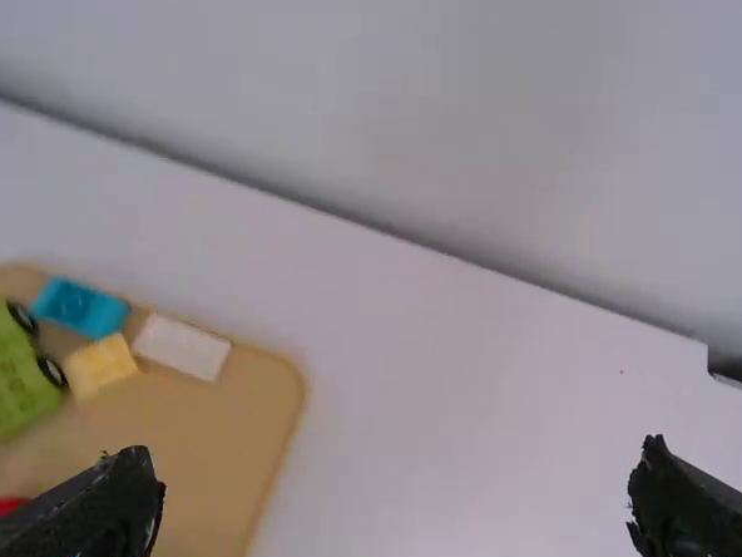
If the gripper moves 60 centimeters in the direction it points, is it still short of the white block at (181, 346), or not?
=> Nope
how much do we shift the wrist sideways to center the fingers on the white block at (181, 346)
Give it in cm.
=> 15.5 centimeters to the left
Sideways move to line up with the yellow block at (100, 365), please. Give it in cm.
=> 20.3 centimeters to the left
How far ahead of your fingertips is the yellow block at (100, 365), counting only the way the gripper faces in cm?
=> 21.5 centimeters
